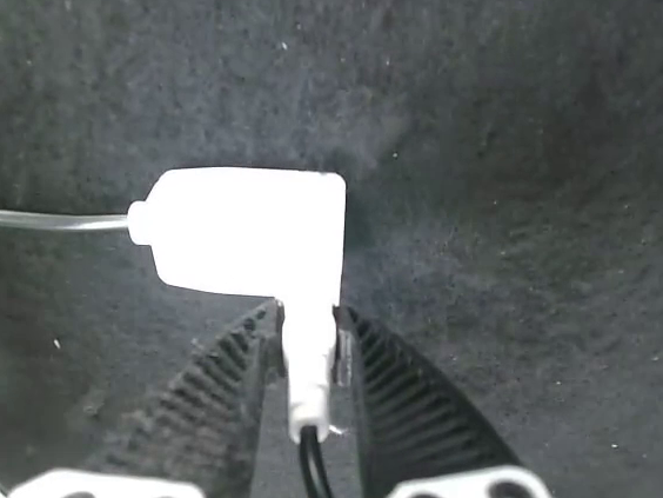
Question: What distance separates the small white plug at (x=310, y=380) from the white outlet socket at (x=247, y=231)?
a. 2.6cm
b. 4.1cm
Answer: b.

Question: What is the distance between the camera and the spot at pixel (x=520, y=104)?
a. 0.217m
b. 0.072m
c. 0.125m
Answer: c.

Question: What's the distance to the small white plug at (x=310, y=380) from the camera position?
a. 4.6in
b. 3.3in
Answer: a.

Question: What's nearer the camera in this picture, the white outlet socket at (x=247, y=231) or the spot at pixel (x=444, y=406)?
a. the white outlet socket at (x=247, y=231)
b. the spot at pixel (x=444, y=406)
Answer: b.

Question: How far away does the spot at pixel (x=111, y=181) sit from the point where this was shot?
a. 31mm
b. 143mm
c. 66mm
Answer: b.

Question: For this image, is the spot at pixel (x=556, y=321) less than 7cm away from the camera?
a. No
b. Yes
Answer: a.

